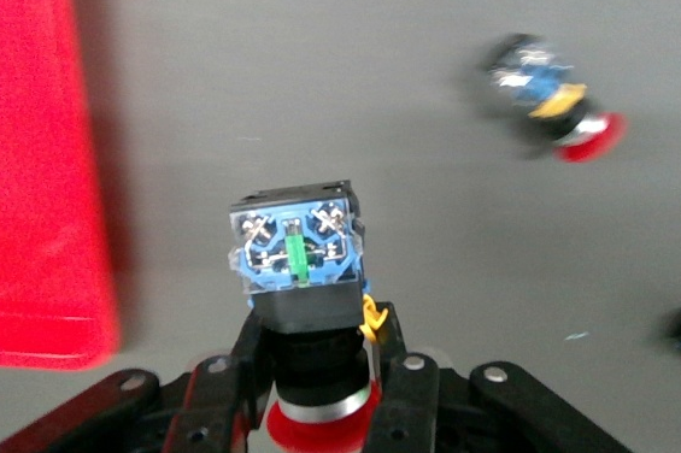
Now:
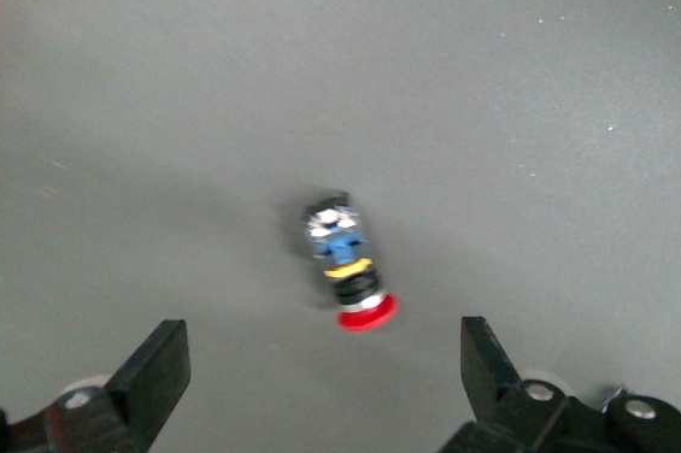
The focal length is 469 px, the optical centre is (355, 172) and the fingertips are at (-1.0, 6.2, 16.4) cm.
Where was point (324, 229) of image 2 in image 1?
[513, 73]
